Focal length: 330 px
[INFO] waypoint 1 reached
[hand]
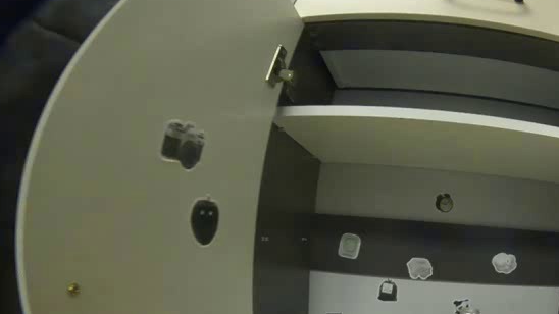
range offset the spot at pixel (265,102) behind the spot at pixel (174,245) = 14 cm
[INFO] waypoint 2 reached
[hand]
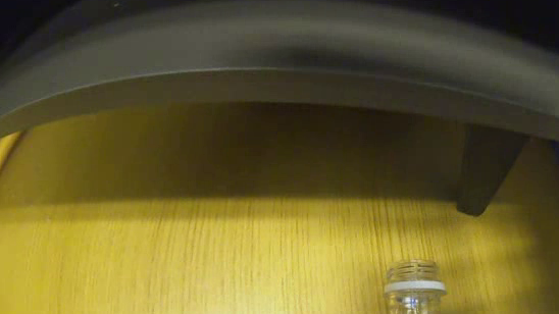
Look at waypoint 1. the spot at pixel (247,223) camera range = 34 cm
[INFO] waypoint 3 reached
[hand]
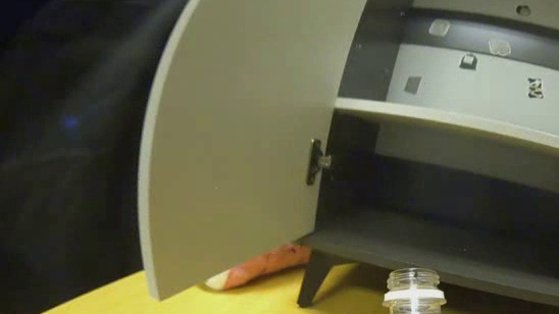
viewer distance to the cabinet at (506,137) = 30 cm
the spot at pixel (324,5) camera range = 34 cm
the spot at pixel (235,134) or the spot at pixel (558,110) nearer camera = The spot at pixel (235,134)
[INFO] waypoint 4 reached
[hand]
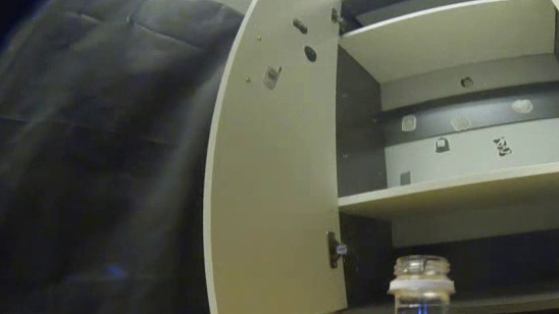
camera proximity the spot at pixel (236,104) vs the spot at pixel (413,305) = The spot at pixel (413,305)
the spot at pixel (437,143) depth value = 68 cm
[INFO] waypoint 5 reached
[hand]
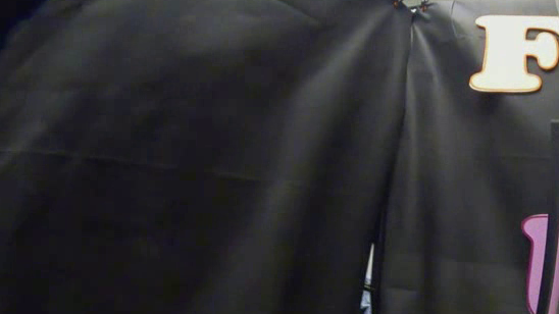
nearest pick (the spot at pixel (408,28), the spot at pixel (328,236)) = The spot at pixel (328,236)
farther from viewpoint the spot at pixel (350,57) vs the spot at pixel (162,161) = The spot at pixel (350,57)
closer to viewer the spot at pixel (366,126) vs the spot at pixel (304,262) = The spot at pixel (304,262)
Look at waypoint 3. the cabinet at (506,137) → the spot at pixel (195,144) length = 31 cm
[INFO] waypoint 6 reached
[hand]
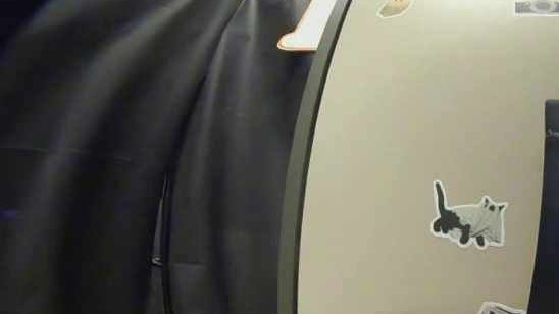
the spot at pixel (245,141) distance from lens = 74 cm
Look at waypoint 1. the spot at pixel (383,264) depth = 52 cm
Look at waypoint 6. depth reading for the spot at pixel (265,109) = 75 cm
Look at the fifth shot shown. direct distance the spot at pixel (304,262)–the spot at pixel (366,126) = 36 cm
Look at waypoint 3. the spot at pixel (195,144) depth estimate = 25 cm
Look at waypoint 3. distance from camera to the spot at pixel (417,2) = 60 cm
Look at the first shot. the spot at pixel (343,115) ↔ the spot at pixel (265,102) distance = 9 cm
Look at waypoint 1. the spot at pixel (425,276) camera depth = 48 cm
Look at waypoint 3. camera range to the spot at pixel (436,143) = 55 cm
